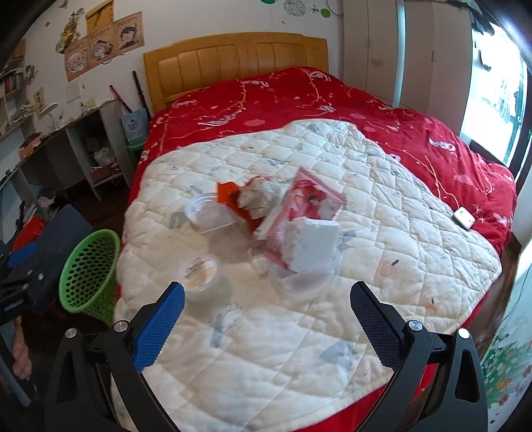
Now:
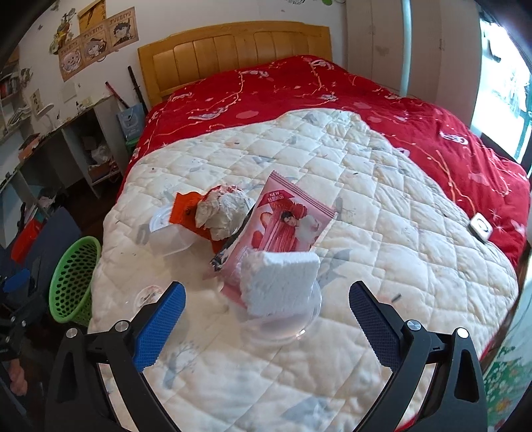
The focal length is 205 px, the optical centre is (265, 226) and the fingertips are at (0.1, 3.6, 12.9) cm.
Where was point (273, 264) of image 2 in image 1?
[312, 225]
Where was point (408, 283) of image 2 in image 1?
[403, 253]
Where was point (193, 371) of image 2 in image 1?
[239, 327]
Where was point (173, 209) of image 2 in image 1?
[218, 193]
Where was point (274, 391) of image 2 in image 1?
[311, 337]
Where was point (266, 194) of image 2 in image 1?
[296, 182]
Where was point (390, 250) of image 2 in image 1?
[387, 230]
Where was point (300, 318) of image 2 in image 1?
[325, 276]
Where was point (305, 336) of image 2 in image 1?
[330, 289]
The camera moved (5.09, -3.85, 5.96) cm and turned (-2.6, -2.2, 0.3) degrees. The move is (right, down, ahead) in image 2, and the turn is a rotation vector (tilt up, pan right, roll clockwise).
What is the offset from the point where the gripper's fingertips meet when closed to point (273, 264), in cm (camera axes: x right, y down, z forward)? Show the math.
Match in image 1: (312, 225)
Lens distortion: small
Corrected for the turn = (312, 225) rotated by (2.6, 2.2, -0.3) degrees = (320, 215)
Shift in y = 215 - 264 = -49 px
Pixels from centre = 215 - 226 = -11 px
Depth = (focal length × move down - pixels from centre × move ahead) / shift = (205 × (-3.85) - (-11) × 5.96) / (-49) = (-789.25 - (-65.56)) / (-49) = -723.69 / (-49) = 14.8 cm
Right of the camera = (x - centre x) × depth / focal length = (273 - 265) × 14.8 / 205 = 0.6 cm
Down from the camera = (y - centre y) × depth / focal length = (264 - 226) × 14.8 / 205 = 2.7 cm
Offset = (right, down, depth) - fingertips = (0.6, 2.7, 14.8) - (0.1, 3.6, 12.9) = (0.5, -0.9, 1.9) cm
Between the fingers? no
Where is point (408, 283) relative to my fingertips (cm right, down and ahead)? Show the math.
Match in image 1: (403, 253)
Lens distortion: too large to triangulate
Estimated depth ≈ 18.8 cm
Right of the camera ≈ 16.5 cm
Down from the camera ≈ 6.7 cm
Offset = (right, down, depth) - fingertips = (16.5, 6.7, 18.8) - (0.1, 3.6, 12.9) = (16.4, 3.1, 5.9) cm
Between the fingers? no
